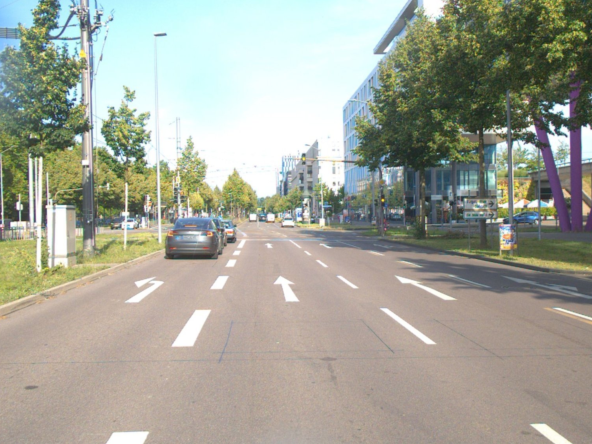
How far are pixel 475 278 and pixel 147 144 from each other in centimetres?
1424

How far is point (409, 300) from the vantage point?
39.9 ft

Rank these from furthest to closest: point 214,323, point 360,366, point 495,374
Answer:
1. point 214,323
2. point 360,366
3. point 495,374

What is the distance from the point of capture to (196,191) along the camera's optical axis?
158 ft

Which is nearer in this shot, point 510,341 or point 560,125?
point 510,341

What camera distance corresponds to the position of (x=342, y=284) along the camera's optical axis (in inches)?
601

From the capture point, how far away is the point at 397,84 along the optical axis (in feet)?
126

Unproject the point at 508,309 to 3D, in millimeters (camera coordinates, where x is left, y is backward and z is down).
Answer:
(-3678, -10865, 1436)

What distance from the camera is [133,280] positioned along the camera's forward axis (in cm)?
1657

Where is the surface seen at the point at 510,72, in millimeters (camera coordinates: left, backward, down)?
(-6562, -19165, -4356)

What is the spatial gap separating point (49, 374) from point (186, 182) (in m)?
41.7

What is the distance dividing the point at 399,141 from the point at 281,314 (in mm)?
27346

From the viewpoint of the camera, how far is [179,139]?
50.4 m

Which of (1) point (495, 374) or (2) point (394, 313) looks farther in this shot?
(2) point (394, 313)

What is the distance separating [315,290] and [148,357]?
7.09 metres

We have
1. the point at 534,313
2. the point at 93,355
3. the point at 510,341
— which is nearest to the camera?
the point at 93,355

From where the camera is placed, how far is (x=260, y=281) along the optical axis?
1601 centimetres

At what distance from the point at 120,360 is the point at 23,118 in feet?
31.7

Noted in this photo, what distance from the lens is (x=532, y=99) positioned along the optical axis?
2495 centimetres

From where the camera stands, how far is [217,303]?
11808 mm

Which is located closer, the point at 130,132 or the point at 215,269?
the point at 215,269

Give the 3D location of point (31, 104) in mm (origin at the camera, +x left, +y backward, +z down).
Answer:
(6510, -15783, -2754)

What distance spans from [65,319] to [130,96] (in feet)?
54.7
